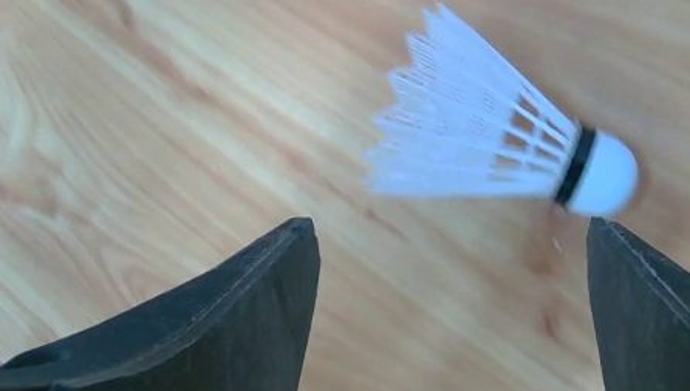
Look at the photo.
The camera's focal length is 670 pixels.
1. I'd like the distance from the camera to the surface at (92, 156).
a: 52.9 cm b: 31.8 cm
b
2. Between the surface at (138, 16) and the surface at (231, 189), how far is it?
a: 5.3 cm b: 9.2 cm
b
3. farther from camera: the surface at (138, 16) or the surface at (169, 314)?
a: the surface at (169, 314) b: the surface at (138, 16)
b
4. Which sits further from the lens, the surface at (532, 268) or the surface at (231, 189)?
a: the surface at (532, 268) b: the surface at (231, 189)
b
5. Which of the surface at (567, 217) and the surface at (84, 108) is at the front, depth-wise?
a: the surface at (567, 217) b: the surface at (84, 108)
a
